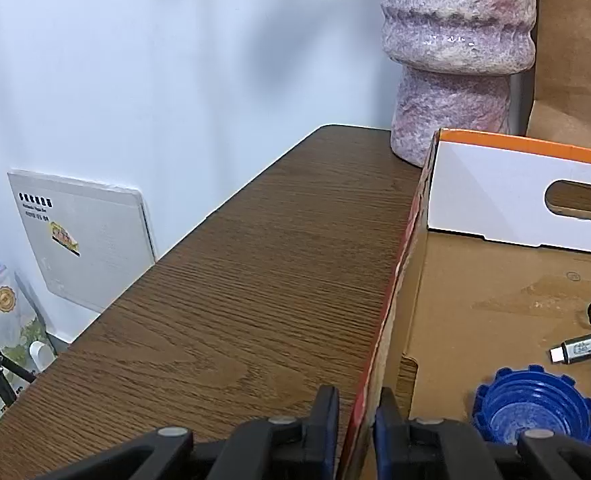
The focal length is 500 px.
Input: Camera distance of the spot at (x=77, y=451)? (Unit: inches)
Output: about 8.4 inches
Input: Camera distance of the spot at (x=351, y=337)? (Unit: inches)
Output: about 10.6 inches
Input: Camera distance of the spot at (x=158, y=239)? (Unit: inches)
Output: about 33.6 inches
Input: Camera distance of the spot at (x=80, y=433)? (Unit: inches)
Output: about 8.8 inches
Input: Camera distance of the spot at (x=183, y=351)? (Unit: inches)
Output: about 10.6 inches
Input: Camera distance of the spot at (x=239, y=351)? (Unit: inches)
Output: about 10.5 inches
